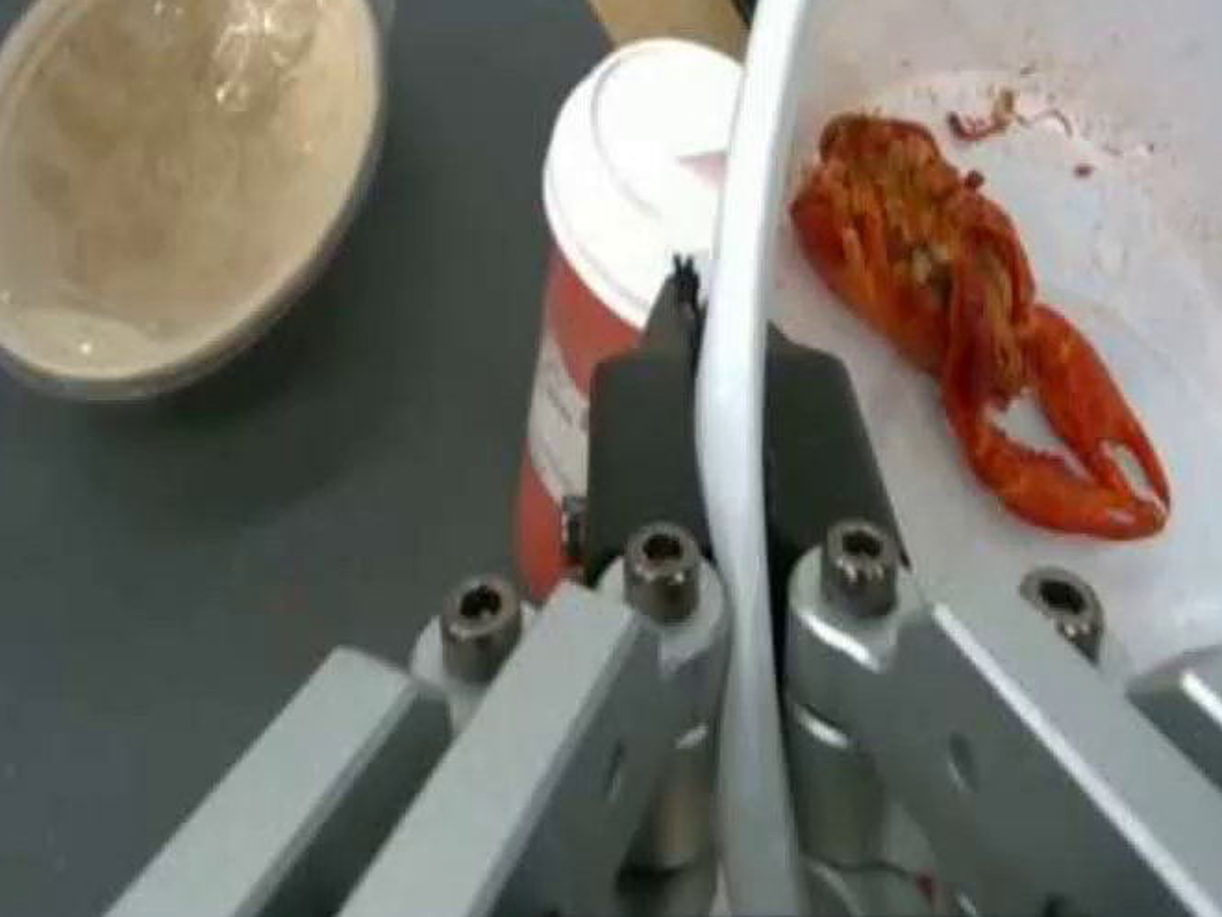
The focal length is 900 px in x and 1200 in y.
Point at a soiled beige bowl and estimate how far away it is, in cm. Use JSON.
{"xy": [173, 123], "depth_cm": 42.9}
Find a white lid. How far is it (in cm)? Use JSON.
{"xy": [635, 160], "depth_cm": 26.5}
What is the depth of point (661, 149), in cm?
26.6
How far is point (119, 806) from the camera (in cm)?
32.3
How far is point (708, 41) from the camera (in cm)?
61.3
